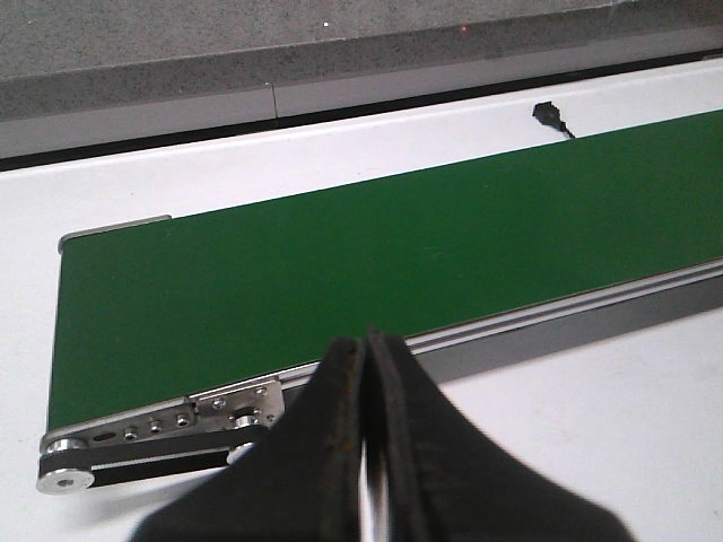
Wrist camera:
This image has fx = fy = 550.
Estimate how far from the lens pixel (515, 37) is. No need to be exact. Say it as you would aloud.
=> five hundred eighty-eight millimetres
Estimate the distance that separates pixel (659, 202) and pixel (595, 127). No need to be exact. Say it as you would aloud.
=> two hundred eight millimetres
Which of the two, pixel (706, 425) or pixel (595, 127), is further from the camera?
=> pixel (595, 127)
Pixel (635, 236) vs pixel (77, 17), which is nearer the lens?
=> pixel (635, 236)
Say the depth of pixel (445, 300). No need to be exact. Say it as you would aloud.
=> three hundred sixty-three millimetres
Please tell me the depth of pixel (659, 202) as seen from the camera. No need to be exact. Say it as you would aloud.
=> four hundred twenty-two millimetres
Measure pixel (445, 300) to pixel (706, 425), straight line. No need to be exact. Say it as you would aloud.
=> one hundred ninety-seven millimetres
